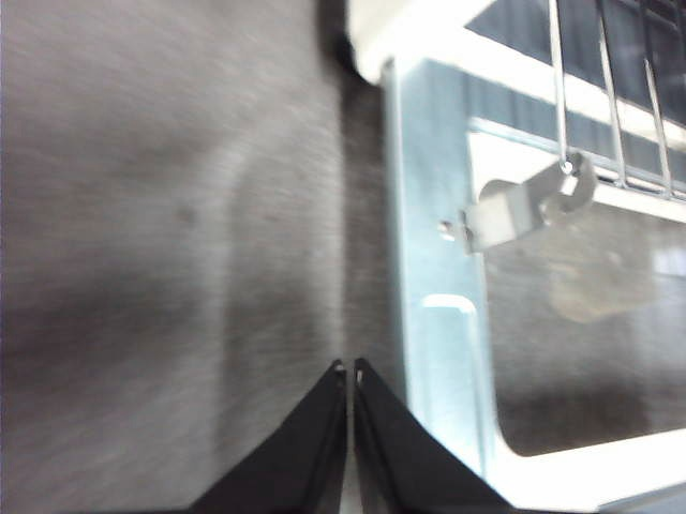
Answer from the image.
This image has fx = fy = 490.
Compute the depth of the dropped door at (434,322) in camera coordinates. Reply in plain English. It's about 13.8 centimetres away.
